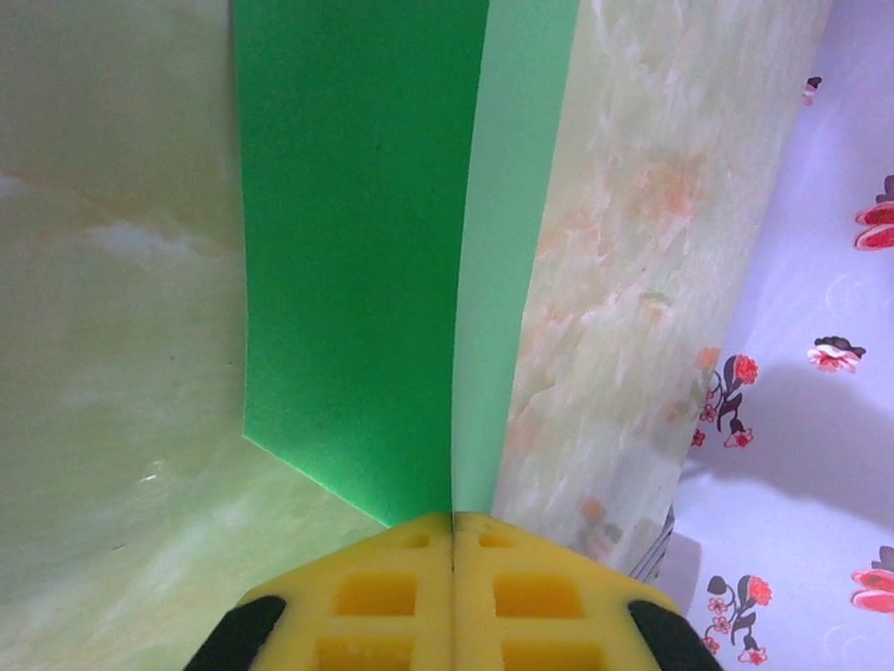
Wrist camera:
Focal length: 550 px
To face the sheet at (363, 252) head-on, the hand should translate 1 cm to the left and 4 cm up.
The gripper's remaining advance to be level with the sheet at (363, 252) is 1 cm.
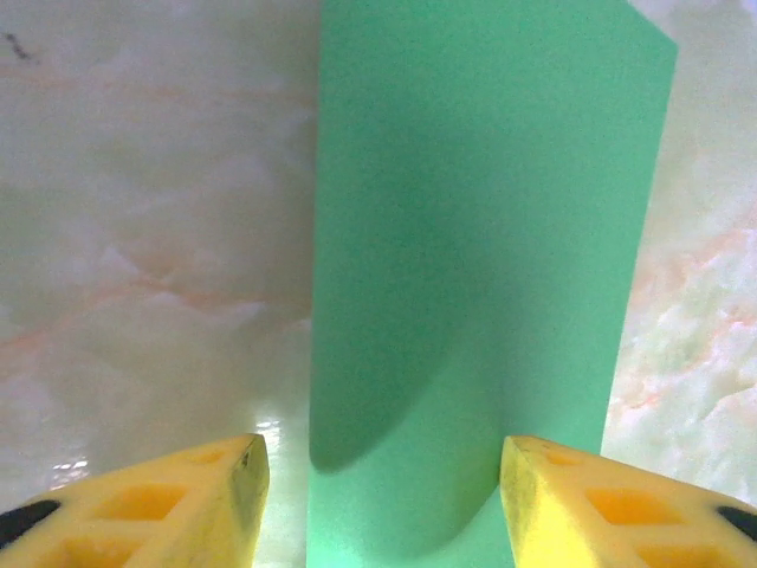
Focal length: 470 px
To face the strip head-on, the hand should translate 2 cm to the right and 2 cm up.
The gripper's remaining advance to be level with the strip is 3 cm.
